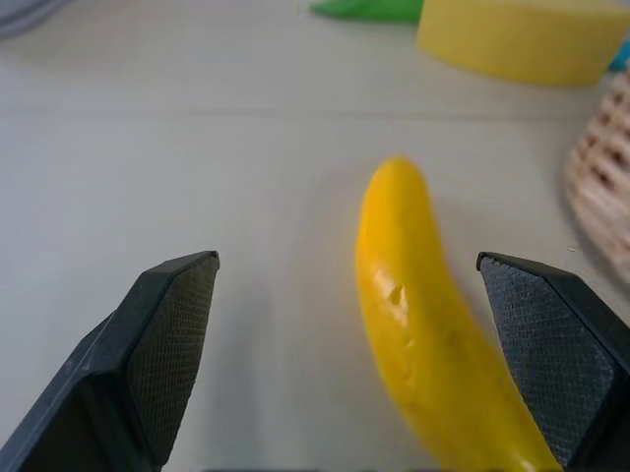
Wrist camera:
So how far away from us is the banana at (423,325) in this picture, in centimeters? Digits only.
11.5
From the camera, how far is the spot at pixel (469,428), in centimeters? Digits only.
10.0
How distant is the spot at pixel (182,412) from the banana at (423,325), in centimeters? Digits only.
7.0
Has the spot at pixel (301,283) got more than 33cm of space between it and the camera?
No.
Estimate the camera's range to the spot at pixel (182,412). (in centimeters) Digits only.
7.8
